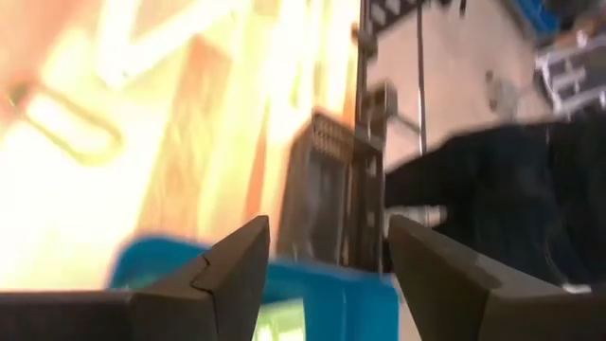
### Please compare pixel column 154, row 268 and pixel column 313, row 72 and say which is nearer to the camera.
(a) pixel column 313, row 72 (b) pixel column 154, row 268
b

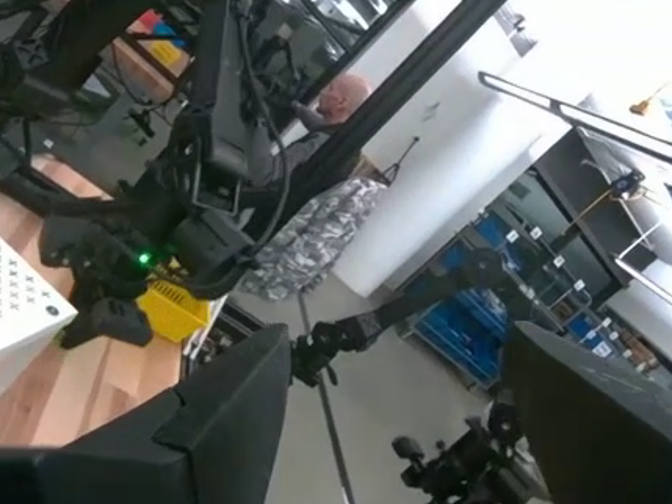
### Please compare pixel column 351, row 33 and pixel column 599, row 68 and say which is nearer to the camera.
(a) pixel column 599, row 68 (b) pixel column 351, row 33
a

